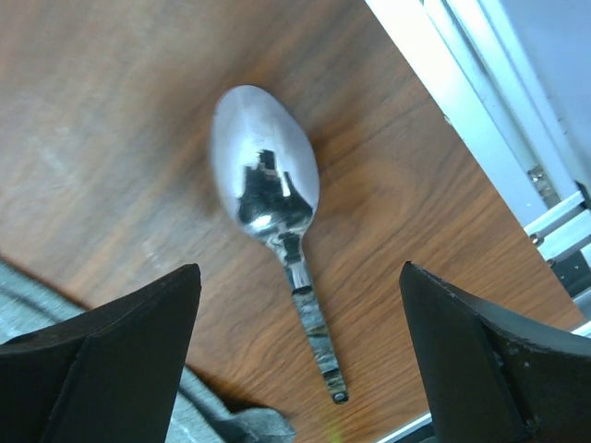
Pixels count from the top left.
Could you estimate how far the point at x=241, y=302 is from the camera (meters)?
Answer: 0.196m
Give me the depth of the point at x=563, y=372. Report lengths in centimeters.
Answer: 5.6cm
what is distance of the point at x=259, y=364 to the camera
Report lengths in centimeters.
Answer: 22.6cm
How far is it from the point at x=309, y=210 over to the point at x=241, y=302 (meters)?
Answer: 0.075m
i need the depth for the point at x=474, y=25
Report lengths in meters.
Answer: 0.145m
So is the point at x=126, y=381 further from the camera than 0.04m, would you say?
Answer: Yep
